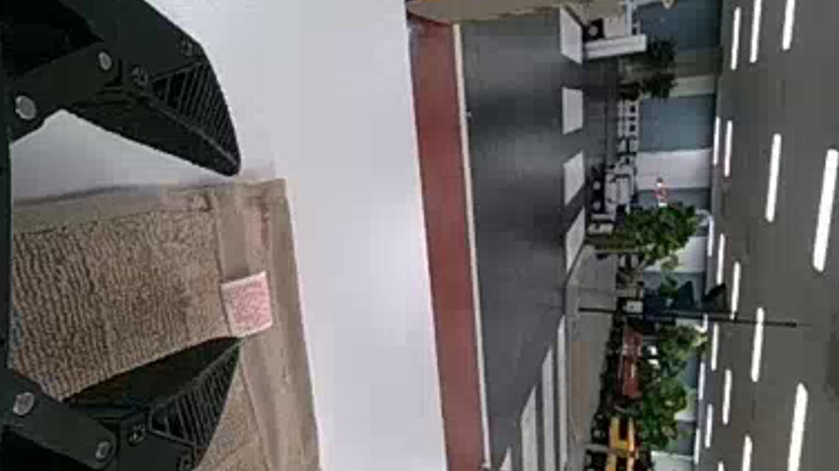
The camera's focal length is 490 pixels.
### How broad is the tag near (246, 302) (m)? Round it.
0.02 m

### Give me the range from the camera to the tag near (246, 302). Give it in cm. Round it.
22 cm

